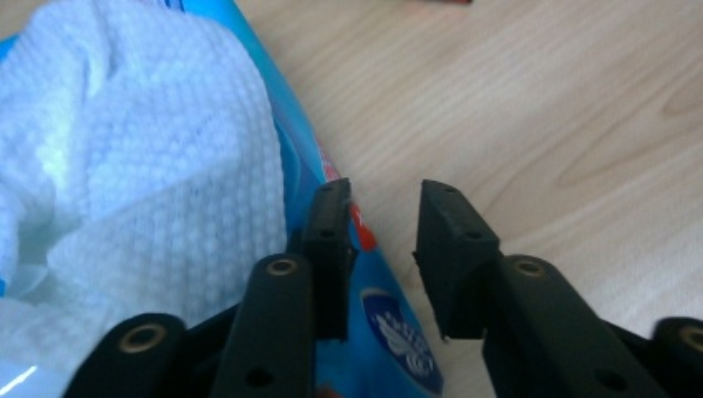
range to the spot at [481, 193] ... 5 in
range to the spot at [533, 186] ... 5 in
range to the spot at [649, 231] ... 5 in
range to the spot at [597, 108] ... 6 in
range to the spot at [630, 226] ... 5 in
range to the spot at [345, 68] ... 7 in
